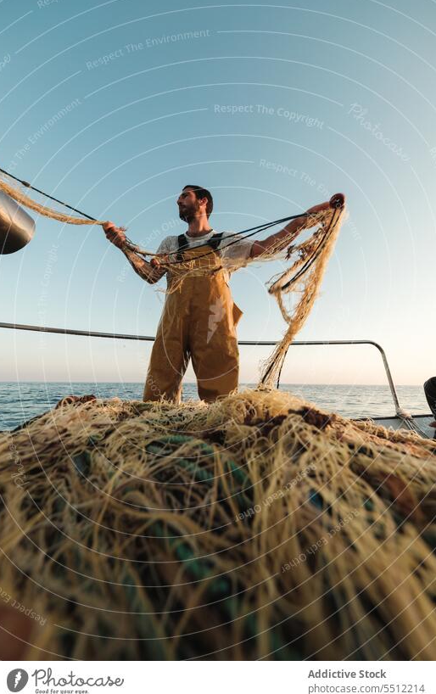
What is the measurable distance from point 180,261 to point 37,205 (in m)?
1.15

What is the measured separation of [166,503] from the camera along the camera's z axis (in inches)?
22.5

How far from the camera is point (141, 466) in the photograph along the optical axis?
2.15 feet

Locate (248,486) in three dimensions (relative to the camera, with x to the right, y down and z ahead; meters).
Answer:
(0.06, 0.26, 0.59)

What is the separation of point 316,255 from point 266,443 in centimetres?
162

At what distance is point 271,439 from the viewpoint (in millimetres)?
695

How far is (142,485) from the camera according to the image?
23.6 inches

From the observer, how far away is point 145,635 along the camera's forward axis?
1.40 ft

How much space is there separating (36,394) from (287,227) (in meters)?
23.3

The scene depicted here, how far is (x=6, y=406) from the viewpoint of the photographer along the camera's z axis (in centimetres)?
1286

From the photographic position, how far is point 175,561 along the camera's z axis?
1.55 ft

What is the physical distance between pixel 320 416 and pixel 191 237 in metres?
2.44

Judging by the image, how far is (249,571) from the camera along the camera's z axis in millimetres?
466

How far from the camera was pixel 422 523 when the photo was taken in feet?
1.75

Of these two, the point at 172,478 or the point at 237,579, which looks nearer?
the point at 237,579

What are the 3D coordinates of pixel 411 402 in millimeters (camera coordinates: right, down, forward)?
(19122, 5450, 31198)

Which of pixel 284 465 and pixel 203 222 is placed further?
pixel 203 222

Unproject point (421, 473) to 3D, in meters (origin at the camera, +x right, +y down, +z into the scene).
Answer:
(0.41, 0.25, 0.64)

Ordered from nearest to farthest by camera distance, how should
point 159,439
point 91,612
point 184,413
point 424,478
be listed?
point 91,612 < point 424,478 < point 159,439 < point 184,413

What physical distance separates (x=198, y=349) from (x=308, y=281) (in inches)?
39.7

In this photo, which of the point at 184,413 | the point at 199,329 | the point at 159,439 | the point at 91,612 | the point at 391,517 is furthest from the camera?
the point at 199,329

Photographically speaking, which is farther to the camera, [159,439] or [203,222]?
[203,222]

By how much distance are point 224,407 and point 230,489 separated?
0.34 m
